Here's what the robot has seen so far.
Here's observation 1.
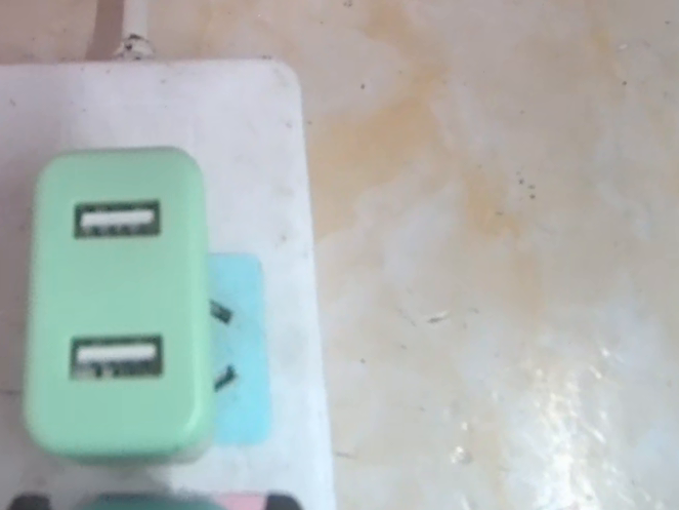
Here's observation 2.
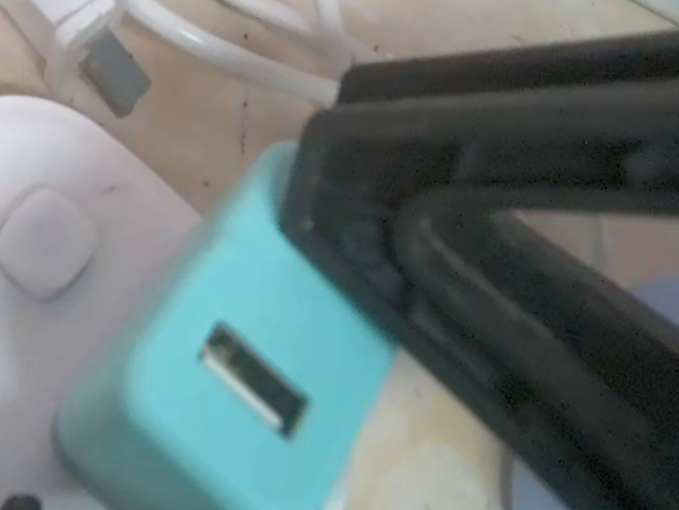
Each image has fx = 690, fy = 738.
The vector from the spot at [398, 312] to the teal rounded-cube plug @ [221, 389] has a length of 2 cm.
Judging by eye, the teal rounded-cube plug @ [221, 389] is 8 cm from the camera.
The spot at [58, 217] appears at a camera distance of 11 cm.
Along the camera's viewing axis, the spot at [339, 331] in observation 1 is 18 cm out.
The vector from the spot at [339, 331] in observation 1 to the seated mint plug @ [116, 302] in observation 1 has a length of 9 cm.
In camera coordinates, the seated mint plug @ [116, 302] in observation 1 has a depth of 9 cm.
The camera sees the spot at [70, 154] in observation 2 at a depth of 12 cm.
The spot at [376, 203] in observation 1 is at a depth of 19 cm.
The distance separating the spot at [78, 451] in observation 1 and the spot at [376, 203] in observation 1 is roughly 11 cm.
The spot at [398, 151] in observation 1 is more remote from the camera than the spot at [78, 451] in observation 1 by 10 cm.
